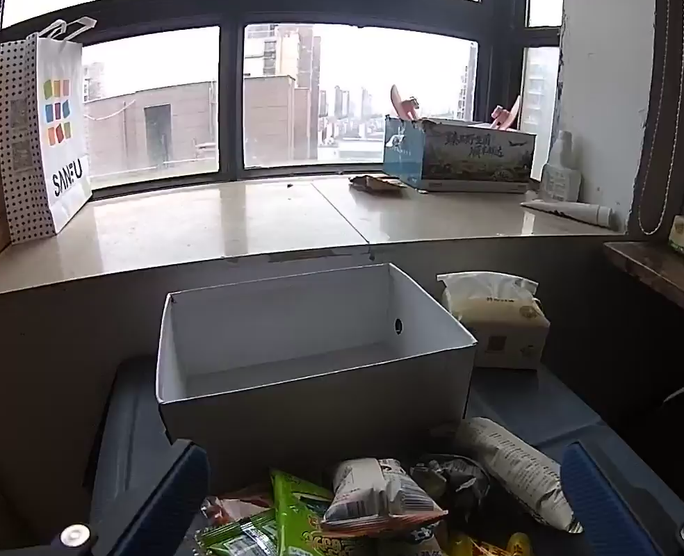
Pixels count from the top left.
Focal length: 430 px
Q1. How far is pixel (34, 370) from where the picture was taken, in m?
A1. 0.522

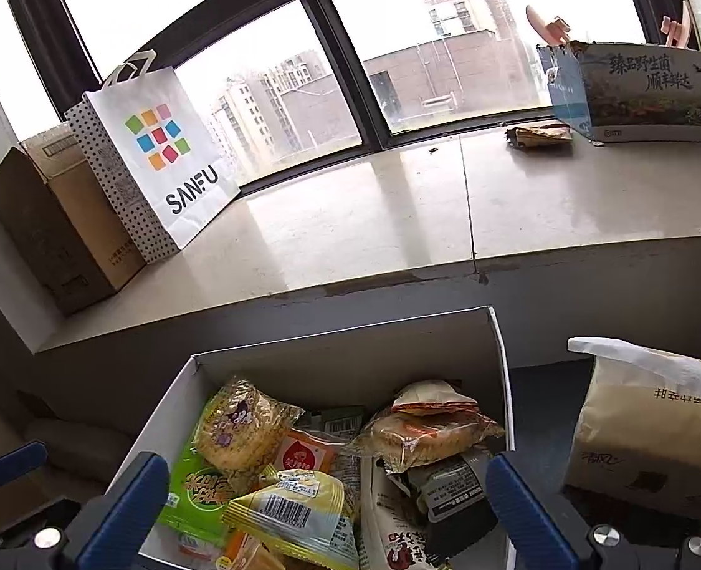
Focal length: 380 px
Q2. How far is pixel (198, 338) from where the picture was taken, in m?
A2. 0.462

